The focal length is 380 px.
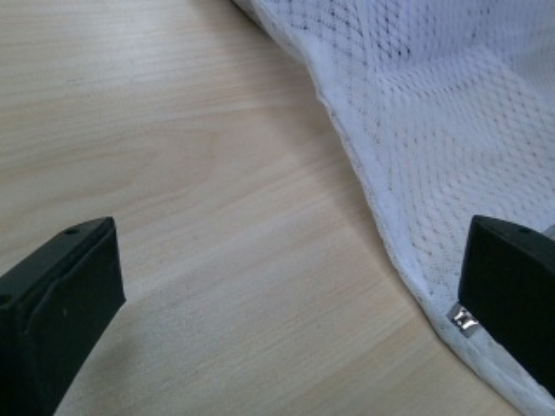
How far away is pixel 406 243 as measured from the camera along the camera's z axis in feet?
0.542

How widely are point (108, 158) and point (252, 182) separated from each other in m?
0.059

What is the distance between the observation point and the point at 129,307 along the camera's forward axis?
0.121m

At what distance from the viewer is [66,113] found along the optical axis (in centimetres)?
15.1

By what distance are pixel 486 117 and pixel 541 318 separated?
7.25 inches

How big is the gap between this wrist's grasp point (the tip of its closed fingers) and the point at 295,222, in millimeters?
44

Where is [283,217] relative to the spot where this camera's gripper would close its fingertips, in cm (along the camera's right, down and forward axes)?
(0.0, -0.4, 4.4)

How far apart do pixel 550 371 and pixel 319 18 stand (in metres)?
0.156

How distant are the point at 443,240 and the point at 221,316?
0.351 ft

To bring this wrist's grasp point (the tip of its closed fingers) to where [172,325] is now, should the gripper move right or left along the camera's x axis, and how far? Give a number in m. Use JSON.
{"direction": "left", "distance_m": 0.037}

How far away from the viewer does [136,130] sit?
15.6 centimetres

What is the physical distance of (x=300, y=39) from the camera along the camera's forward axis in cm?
16.6

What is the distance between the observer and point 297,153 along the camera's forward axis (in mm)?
177

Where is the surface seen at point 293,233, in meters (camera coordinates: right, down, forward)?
(0.006, 0.010, 0.155)

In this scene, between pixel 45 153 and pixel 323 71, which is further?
pixel 323 71

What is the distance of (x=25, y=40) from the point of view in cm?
16.2

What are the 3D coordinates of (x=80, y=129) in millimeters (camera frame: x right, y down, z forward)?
(-81, -32, 149)

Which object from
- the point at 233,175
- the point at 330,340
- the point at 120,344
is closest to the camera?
the point at 120,344

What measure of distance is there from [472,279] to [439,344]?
0.247ft

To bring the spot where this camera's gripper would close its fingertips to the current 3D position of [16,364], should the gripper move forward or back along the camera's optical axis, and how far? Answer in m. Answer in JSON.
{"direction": "back", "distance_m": 0.059}

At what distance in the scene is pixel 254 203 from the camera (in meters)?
0.156

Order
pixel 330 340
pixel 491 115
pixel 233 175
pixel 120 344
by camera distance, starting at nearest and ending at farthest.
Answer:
1. pixel 120 344
2. pixel 330 340
3. pixel 233 175
4. pixel 491 115

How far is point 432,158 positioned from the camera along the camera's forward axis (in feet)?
0.635

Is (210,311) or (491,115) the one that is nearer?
(210,311)

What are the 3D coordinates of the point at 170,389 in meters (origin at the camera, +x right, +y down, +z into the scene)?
(-0.033, 0.056, 0.114)

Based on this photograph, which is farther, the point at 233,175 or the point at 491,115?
the point at 491,115

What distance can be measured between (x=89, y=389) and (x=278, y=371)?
5.9 cm
